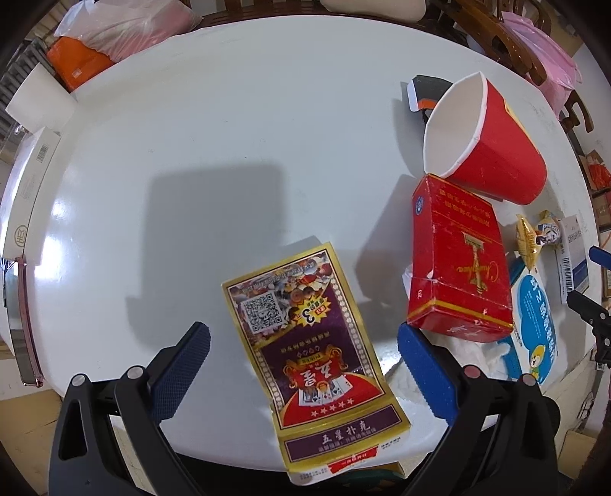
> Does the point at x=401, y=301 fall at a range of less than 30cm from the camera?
Yes.
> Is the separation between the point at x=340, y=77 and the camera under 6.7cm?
No.
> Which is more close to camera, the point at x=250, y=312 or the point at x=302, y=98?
point at x=250, y=312
